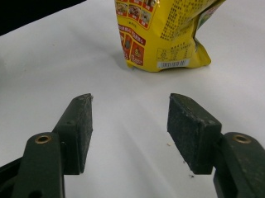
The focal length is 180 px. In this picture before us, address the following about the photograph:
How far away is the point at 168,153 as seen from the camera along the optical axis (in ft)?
0.523

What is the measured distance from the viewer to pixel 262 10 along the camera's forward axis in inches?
10.75

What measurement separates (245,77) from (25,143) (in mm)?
243

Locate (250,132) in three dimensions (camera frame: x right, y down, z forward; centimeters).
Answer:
(10.1, 2.9, 16.4)

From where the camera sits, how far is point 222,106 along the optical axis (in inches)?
7.18

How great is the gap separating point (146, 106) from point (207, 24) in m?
0.167

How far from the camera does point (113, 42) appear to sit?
0.265 meters

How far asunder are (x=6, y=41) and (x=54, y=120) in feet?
0.728

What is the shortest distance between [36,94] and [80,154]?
0.180 m

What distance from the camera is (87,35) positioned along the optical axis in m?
0.286

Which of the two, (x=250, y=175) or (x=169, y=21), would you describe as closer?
(x=250, y=175)

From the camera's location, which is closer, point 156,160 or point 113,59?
point 156,160

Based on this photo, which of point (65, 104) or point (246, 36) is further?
point (246, 36)

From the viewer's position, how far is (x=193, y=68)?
216mm

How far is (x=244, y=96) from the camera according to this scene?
18.7cm

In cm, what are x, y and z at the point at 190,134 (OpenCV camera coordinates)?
(2.5, 1.5, 8.0)

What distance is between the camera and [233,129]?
167 mm
